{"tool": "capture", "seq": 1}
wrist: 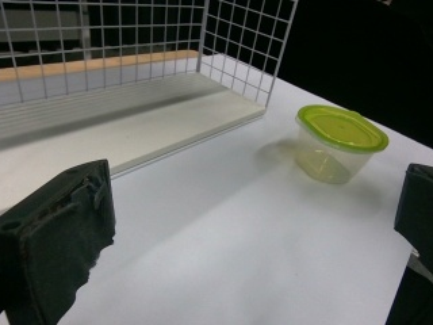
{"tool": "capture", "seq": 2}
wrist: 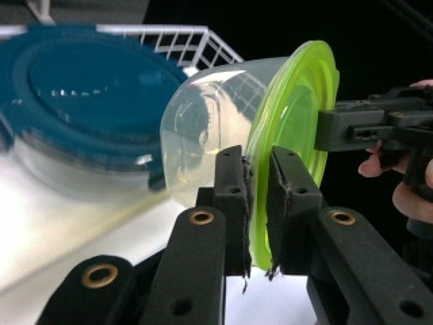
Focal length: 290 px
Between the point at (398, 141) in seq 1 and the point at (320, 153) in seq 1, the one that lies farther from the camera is the point at (398, 141) in seq 1.
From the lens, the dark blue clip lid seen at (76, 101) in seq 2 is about 206 millimetres away.
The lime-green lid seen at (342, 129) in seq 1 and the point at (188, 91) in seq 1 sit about 233 millimetres from each other.
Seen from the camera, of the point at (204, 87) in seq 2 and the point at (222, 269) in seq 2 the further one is the point at (204, 87) in seq 2.
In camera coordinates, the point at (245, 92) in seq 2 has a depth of 159 millimetres.
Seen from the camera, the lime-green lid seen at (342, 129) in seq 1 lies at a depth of 343 millimetres.
